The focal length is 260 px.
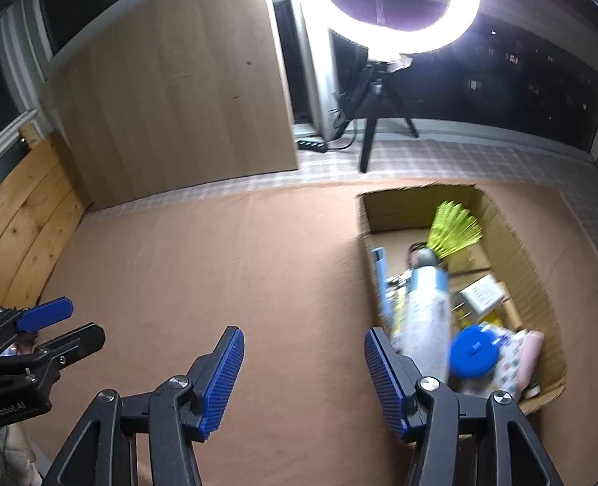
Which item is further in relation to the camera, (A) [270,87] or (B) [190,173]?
(B) [190,173]

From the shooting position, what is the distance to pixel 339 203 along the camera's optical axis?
37.6 cm

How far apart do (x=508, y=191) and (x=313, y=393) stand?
1.453 feet

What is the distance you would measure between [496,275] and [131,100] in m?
0.657

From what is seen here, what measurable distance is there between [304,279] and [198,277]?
0.475ft

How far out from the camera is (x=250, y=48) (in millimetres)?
325

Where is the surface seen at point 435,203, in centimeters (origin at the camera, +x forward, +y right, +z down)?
(29.2, 16.9, -5.2)

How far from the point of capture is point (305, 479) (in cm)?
15.9

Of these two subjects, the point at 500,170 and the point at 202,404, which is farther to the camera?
the point at 500,170

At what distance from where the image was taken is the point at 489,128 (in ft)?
1.506

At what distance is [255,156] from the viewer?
0.449 m

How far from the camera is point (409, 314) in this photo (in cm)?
21.9

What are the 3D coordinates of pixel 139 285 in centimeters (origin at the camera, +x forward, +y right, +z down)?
(34.4, -24.6, 6.1)

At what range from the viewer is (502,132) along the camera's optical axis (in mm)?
452

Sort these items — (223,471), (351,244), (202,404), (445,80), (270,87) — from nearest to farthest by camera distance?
(202,404) < (223,471) < (351,244) < (270,87) < (445,80)

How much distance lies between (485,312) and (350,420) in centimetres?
16.7

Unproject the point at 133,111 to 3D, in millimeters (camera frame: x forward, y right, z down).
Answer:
(392, -326, -268)

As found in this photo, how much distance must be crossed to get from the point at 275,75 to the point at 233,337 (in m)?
0.399

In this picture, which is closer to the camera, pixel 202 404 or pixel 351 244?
pixel 202 404

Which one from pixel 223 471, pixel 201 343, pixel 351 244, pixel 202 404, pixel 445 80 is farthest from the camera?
pixel 445 80

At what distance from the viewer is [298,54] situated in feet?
1.382

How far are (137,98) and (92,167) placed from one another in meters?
0.235

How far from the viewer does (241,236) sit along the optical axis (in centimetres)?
36.9
